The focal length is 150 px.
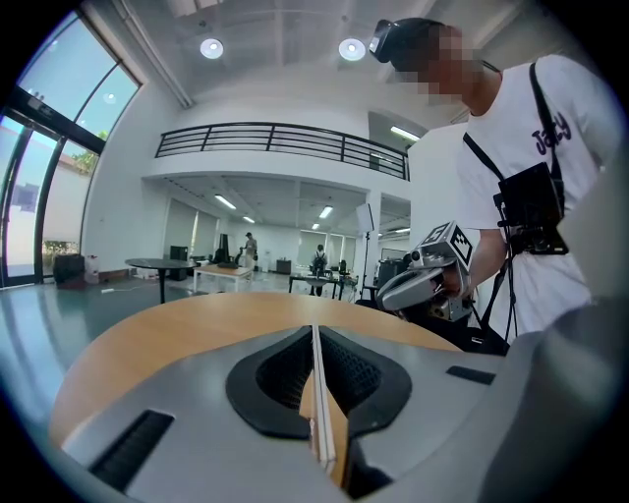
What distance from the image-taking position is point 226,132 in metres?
2.28

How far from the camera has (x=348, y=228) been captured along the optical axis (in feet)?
16.49

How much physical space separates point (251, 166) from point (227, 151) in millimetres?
611

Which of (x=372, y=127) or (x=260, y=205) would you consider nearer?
(x=372, y=127)

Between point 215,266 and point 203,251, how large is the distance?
3.21 meters

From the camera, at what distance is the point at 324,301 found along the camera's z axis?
28.58 inches

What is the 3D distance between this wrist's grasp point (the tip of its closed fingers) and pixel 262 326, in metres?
0.38

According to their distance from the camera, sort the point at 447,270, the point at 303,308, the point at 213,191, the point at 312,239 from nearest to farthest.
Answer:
1. the point at 447,270
2. the point at 303,308
3. the point at 213,191
4. the point at 312,239

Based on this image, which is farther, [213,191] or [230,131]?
[213,191]

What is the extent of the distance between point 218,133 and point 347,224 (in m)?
4.43

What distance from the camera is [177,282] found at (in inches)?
121.28

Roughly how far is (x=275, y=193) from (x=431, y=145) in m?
3.60

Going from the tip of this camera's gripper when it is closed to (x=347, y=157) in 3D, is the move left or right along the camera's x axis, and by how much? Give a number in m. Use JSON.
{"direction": "right", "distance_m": 0.678}

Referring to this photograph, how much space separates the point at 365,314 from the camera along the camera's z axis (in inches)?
23.52

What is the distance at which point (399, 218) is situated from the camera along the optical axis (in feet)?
13.59

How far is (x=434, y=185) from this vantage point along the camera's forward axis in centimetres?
192.2

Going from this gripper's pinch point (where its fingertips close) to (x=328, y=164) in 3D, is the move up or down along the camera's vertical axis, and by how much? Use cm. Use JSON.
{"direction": "up", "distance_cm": 168.3}

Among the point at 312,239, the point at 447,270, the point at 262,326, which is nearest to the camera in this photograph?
the point at 447,270

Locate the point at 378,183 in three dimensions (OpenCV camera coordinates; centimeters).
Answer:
(124.0, -138.0, 247.4)

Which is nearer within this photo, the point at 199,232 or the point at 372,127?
the point at 372,127

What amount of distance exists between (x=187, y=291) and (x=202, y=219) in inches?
133.76

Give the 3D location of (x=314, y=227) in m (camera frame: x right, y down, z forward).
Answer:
(0.092, -1.012, 5.012)

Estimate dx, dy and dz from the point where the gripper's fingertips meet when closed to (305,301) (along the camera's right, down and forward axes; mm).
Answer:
(-42, 157, 583)

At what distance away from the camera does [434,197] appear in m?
1.96

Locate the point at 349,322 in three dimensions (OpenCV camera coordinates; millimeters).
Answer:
(138, 246, 521)

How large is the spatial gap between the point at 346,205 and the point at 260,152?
2596mm

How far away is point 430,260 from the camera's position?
7.96 inches
